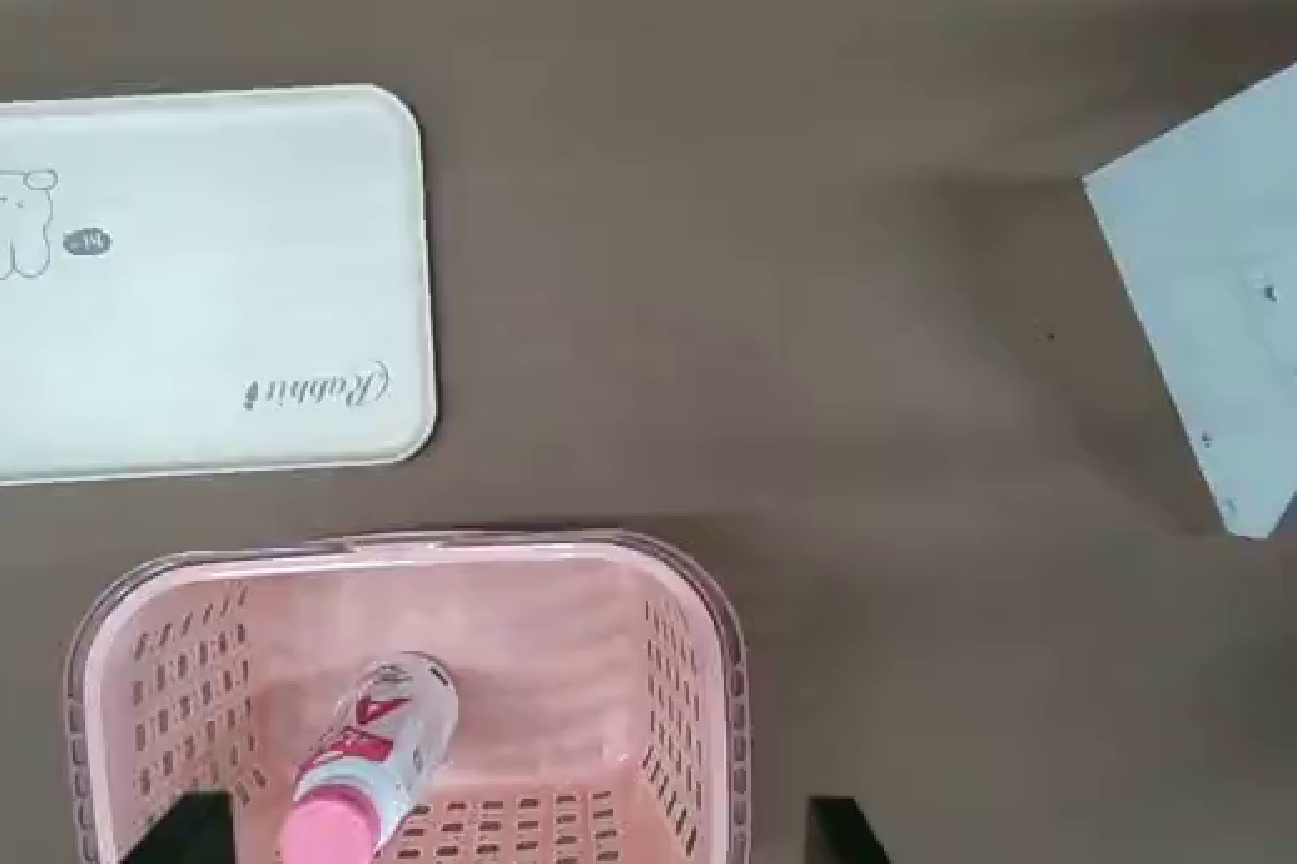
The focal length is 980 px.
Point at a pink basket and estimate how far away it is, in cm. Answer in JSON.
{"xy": [582, 832], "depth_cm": 54.2}
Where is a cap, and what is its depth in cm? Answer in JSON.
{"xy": [331, 830], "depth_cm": 39.7}
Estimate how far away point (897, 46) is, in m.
0.574
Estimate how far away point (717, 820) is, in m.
0.430
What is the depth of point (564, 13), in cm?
56.9
